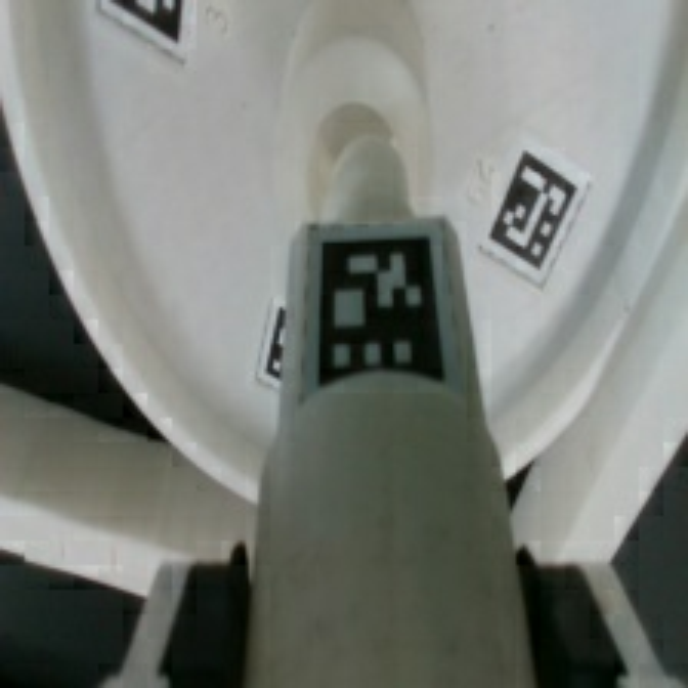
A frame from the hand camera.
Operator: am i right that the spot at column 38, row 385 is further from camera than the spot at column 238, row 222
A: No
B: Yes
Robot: B
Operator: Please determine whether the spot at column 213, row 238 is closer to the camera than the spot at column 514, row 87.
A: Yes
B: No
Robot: B
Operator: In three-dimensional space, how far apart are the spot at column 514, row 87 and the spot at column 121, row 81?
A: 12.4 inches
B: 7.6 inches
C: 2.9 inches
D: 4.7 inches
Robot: D
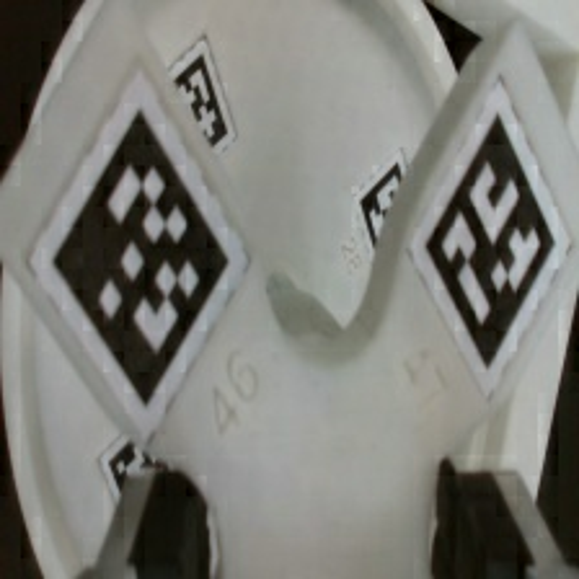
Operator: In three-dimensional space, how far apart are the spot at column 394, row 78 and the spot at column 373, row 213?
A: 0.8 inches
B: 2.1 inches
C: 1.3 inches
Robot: C
